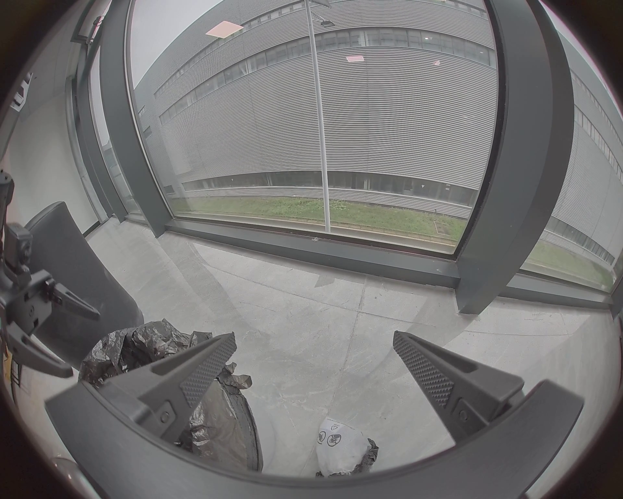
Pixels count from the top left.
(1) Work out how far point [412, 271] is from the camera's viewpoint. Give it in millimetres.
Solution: Estimated at 397 millimetres.
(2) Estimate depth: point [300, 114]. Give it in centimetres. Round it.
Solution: It's 35 centimetres away.
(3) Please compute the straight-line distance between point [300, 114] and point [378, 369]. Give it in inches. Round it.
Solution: It's about 23 inches.
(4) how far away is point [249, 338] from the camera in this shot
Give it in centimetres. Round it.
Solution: The camera is 35 centimetres from point [249, 338].
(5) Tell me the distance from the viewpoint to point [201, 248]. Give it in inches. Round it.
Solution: 26 inches, roughly.
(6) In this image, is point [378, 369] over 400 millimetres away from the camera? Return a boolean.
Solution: false
